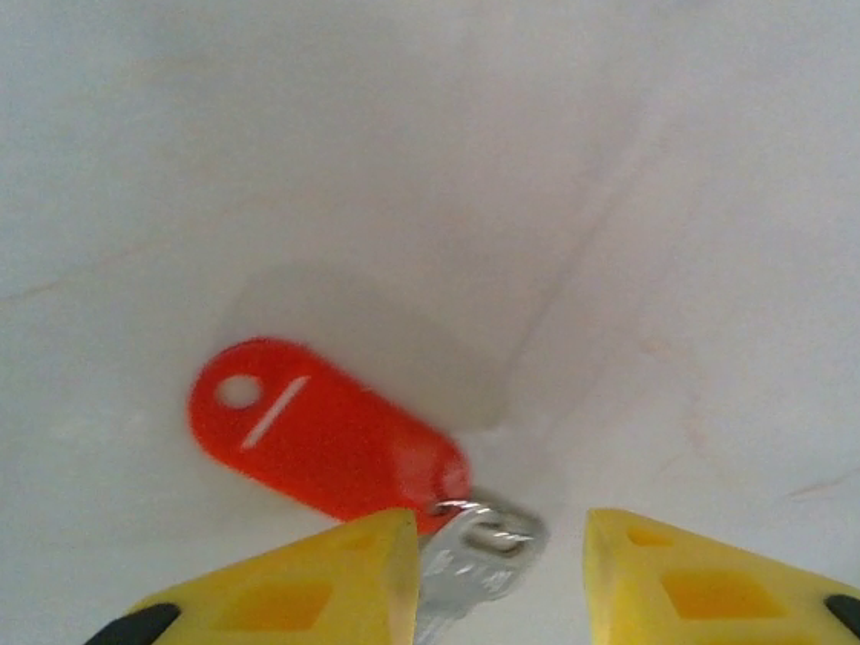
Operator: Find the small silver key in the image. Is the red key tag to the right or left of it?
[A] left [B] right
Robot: A
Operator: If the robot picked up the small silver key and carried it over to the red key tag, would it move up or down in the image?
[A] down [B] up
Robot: B
